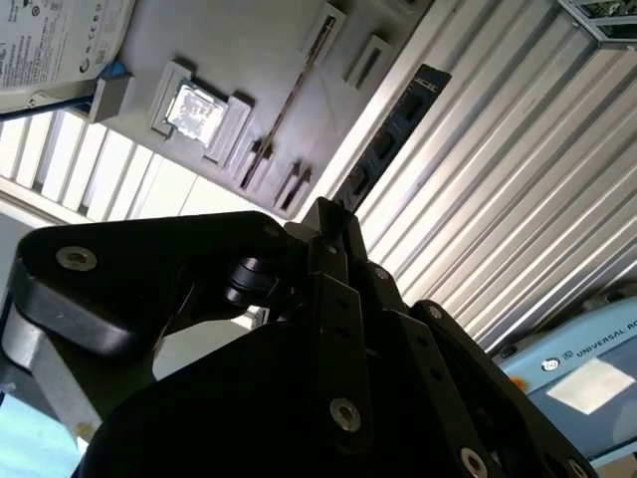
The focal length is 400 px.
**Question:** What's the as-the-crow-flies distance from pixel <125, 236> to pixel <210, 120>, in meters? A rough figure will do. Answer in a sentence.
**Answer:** The distance from pixel <125, 236> to pixel <210, 120> is 0.23 m.

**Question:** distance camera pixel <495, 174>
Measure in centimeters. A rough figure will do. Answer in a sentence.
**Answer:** From the lens, pixel <495, 174> is about 32 cm away.

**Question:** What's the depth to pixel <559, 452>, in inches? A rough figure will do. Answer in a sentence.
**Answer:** Measured from the camera, pixel <559, 452> is 3 in away.

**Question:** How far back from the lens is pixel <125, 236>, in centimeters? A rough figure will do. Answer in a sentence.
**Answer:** The camera sees pixel <125, 236> at a depth of 8 cm.

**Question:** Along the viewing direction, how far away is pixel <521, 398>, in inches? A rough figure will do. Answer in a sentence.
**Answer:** In camera coordinates, pixel <521, 398> has a depth of 4 in.

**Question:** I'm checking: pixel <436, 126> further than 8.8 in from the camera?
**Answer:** yes

